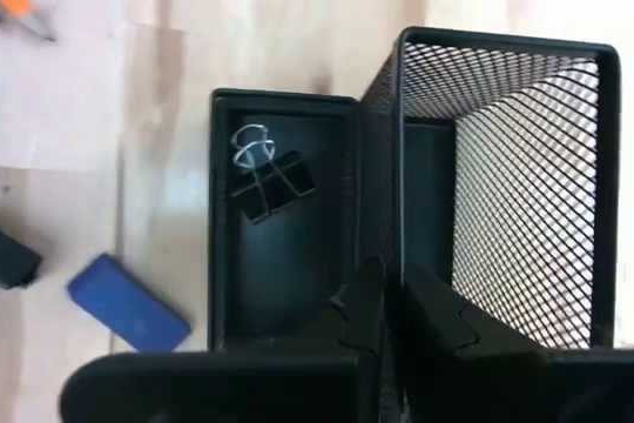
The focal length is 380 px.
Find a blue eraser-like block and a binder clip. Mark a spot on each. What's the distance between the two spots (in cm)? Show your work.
Blue eraser-like block: at (105, 289), depth ≈ 15.5 cm
Binder clip: at (274, 182), depth ≈ 17.0 cm
Offset in the image plane ≈ 8.0 cm
Depth offset = 17.0 - 15.5 = 1.5 cm
Distance = √(offset in the image plane² + depth offset²) = √(8.0² + 1.5²) = 8.1 cm
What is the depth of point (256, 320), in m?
0.17
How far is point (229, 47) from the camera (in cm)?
16.7
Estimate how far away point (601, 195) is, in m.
0.11
